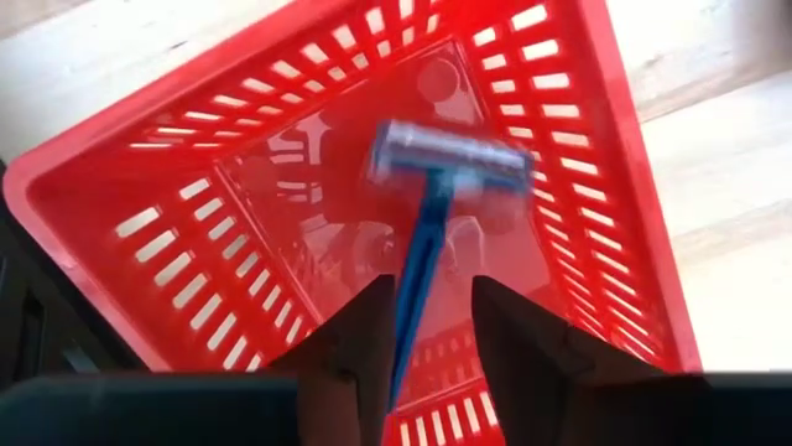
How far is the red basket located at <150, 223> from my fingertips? About 8.0 centimeters.
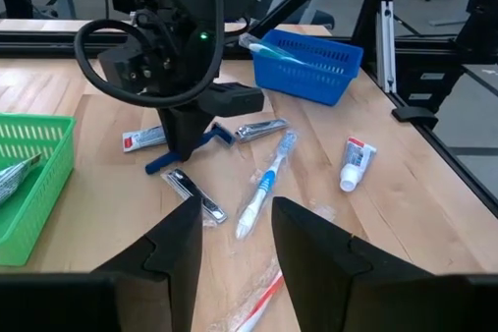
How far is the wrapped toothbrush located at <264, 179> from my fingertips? About 23.8 centimeters.
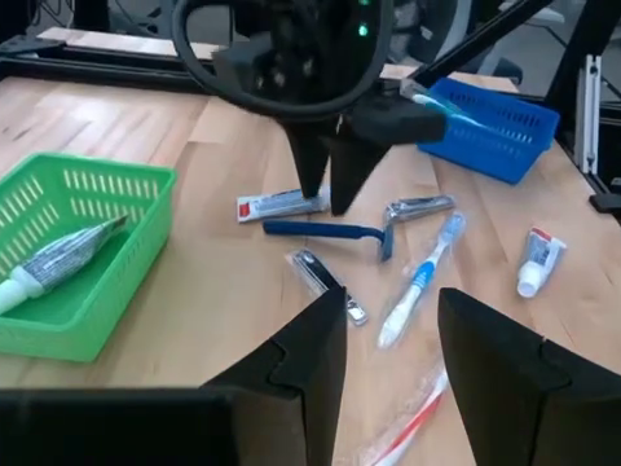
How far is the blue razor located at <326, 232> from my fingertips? About 25.7 centimeters.
